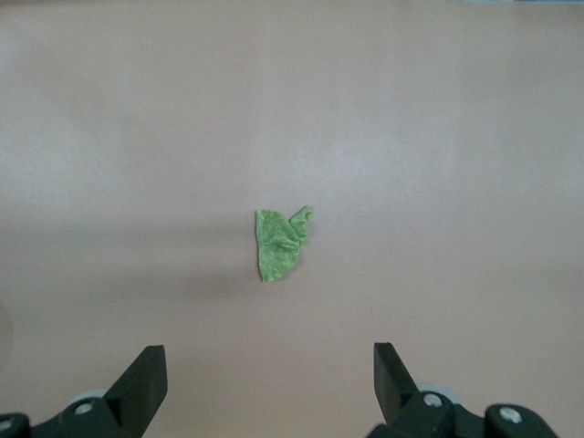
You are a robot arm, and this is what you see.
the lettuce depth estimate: 571 millimetres
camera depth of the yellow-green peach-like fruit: No yellow-green peach-like fruit visible
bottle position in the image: Not in this picture
